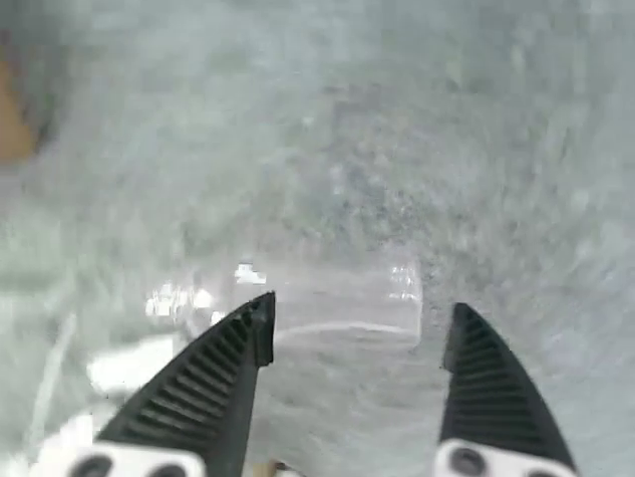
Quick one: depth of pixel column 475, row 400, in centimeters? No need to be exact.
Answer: The camera is 9 centimeters from pixel column 475, row 400.
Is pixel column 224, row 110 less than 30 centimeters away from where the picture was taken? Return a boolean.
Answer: True
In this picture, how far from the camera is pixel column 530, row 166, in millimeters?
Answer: About 199 millimeters.
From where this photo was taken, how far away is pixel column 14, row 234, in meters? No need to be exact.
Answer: Roughly 0.21 meters.
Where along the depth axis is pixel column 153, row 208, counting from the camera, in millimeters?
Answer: Around 204 millimeters.
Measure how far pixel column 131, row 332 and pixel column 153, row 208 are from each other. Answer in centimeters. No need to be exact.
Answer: My estimate is 6 centimeters.
